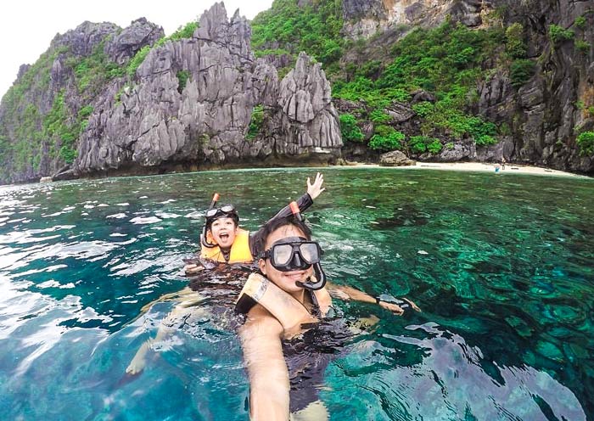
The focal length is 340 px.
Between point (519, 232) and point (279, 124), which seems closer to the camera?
point (519, 232)

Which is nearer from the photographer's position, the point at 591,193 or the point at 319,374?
the point at 319,374

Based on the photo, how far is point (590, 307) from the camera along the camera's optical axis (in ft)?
11.6

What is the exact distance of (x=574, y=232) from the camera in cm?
696

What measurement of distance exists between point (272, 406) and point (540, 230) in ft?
24.7

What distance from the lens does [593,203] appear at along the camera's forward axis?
11094 millimetres

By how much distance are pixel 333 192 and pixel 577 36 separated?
24.9 meters

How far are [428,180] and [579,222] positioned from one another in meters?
11.4

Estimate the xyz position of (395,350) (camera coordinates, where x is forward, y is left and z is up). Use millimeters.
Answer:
(2748, -792, -1125)

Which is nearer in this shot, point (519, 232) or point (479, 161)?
point (519, 232)

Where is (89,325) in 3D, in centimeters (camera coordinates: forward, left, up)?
(336, 203, -113)

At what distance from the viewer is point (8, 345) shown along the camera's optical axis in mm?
2988

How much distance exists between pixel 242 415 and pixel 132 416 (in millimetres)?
669

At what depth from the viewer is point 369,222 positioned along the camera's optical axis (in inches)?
323

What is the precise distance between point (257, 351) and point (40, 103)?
8665 centimetres

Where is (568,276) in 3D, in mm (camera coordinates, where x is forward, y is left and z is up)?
(4461, -3525, -855)

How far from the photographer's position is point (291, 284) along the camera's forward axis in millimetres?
2498

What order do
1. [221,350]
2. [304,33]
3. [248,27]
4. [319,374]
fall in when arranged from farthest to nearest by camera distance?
[304,33] → [248,27] → [221,350] → [319,374]

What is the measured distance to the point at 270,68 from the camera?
40.2 m

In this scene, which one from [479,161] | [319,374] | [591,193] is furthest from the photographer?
[479,161]

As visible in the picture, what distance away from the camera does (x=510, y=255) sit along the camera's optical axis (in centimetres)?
545

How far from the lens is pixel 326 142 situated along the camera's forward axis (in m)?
35.9

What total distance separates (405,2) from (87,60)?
56.9 metres
